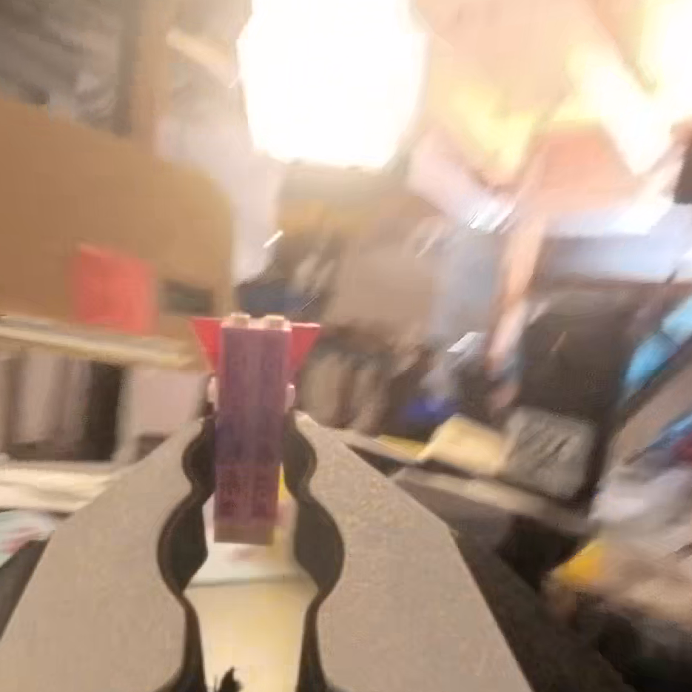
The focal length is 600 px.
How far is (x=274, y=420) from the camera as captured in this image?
0.14 metres

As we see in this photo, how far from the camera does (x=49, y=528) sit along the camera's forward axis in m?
0.39

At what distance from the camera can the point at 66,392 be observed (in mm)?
4452

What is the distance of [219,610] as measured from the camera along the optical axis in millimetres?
364

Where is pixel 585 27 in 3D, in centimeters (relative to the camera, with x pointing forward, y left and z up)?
(428.3, -133.6, 176.3)

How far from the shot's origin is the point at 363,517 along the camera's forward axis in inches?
3.82

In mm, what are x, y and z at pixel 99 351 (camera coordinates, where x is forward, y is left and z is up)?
(572, 245, -8)

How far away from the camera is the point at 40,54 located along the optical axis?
4038 millimetres

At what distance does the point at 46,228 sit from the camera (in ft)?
1.90

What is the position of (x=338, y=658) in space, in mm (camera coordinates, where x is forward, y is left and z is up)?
(69, 1, -39)

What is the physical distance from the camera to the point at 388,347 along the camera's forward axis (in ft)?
10.86

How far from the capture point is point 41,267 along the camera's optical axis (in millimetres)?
565
